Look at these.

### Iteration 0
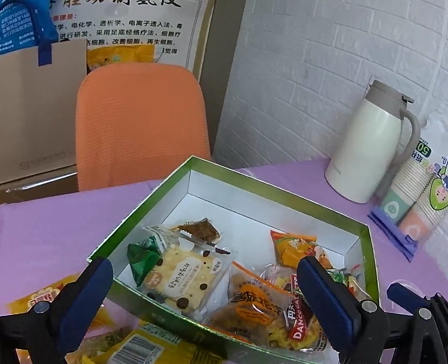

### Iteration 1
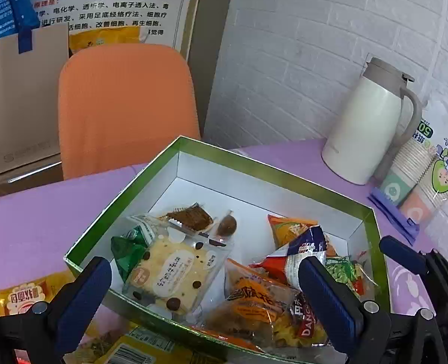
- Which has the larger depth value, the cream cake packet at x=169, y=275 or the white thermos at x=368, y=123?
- the white thermos
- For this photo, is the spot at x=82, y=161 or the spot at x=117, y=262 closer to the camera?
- the spot at x=117, y=262

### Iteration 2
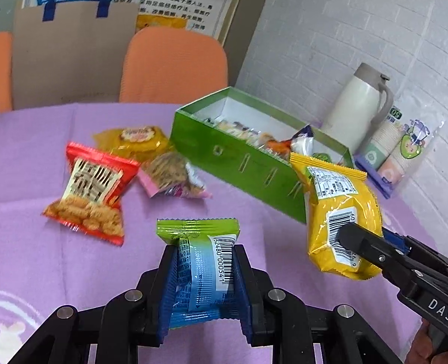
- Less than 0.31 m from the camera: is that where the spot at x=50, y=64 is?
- no
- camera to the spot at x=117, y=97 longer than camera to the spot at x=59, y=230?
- yes
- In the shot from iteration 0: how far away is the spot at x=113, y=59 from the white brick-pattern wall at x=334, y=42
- about 0.724 m

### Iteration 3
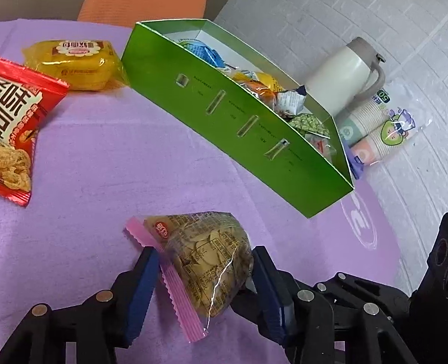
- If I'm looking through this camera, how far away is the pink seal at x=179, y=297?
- about 0.104 m
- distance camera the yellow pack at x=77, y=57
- about 0.142 m

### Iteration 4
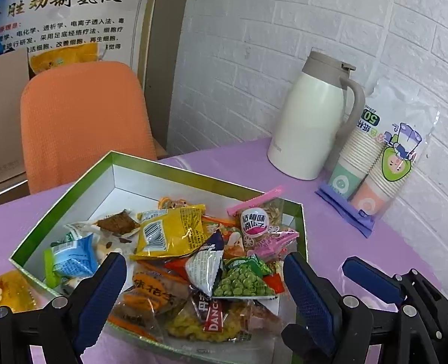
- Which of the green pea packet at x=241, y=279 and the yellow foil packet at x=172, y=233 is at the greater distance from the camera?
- the yellow foil packet

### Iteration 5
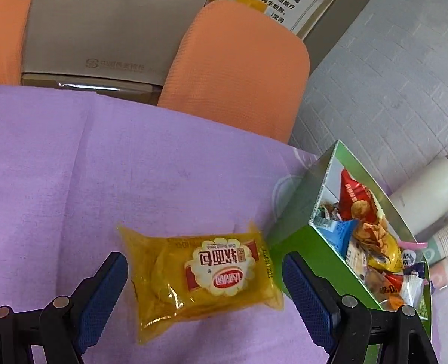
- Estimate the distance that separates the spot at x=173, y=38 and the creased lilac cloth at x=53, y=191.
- about 0.502 m
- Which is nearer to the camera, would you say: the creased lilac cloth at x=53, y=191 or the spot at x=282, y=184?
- the creased lilac cloth at x=53, y=191
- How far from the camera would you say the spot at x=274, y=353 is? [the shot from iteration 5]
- about 0.141 m
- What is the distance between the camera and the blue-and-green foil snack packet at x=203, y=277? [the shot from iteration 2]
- about 0.103 m
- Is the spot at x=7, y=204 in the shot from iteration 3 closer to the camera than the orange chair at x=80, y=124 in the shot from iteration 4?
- yes
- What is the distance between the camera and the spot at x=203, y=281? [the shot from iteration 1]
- about 0.166 m
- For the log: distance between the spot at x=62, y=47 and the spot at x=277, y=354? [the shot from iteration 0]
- about 0.722 m
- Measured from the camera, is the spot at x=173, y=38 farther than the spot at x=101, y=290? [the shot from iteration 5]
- yes
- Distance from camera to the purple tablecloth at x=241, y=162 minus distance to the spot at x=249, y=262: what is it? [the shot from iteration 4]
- about 0.269 m
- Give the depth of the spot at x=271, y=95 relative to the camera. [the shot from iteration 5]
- about 0.554 m
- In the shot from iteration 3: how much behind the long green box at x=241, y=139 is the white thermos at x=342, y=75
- about 0.242 m
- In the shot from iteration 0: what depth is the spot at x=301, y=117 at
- about 0.669 m
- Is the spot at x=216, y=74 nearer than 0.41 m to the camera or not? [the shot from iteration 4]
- no
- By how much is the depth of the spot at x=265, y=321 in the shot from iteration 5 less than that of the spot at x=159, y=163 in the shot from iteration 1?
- 0.098 m
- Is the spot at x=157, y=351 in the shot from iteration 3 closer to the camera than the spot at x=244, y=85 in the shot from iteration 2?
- yes
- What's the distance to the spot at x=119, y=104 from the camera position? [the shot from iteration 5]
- about 0.220 m
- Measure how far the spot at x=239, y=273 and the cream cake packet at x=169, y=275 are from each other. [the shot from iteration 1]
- about 0.055 m
